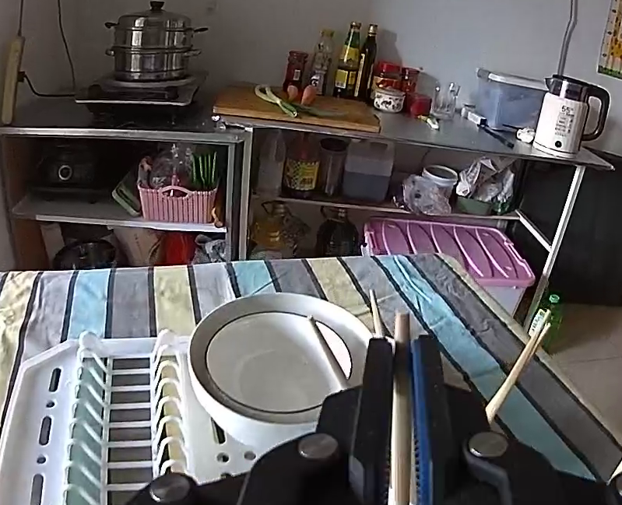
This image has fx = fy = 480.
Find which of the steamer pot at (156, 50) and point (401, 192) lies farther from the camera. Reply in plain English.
I think point (401, 192).

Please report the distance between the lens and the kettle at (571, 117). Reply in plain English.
Depth: 1198 millimetres.

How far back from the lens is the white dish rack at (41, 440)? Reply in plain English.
341 millimetres or so.

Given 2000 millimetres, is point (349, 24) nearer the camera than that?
Yes.

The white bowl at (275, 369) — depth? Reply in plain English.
Estimated at 400 millimetres.

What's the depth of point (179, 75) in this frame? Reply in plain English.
1263 millimetres.

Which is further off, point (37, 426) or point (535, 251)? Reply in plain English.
Point (535, 251) is more distant.

